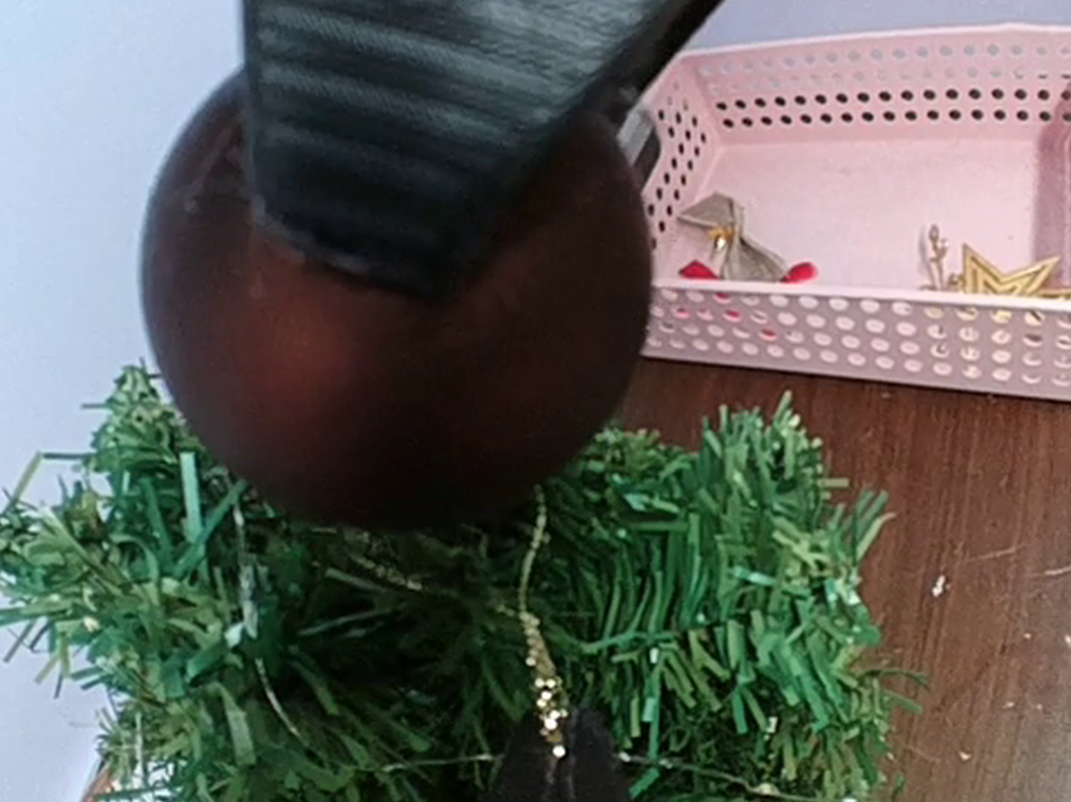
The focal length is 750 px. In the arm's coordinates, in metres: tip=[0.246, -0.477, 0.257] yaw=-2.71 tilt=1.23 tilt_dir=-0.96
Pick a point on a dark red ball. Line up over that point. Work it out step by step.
Dark red ball: pixel (366, 406)
Going straight down, the gripper lands at: (680, 793)
Offset right in the picture ≈ 0.017 m (as if seen from straight overhead; perspective puts the point's pixel left of the landing spot)
Offset up in the picture ≈ 0.006 m
Picture right, in the arm's axes = (cos(yaw), sin(yaw)) = (cos(-2.71), sin(-2.71)) = (-0.908, -0.418)
Picture up, in the arm's axes = (-sin(yaw), cos(yaw)) = (0.418, -0.908)
Move = offset right × picture right + offset up × picture up = 0.017 × (-0.908, -0.418) + 0.006 × (0.418, -0.908) = (-0.013, -0.013) m
Target = tip + move = (0.246, -0.477) + (-0.013, -0.013) = (0.233, -0.490) m
Distance to move = √((-0.013)² + (-0.013)²) = 0.018 m
Lined up before moving (within 0.02 m)? 0.018 < 0.02, so yes
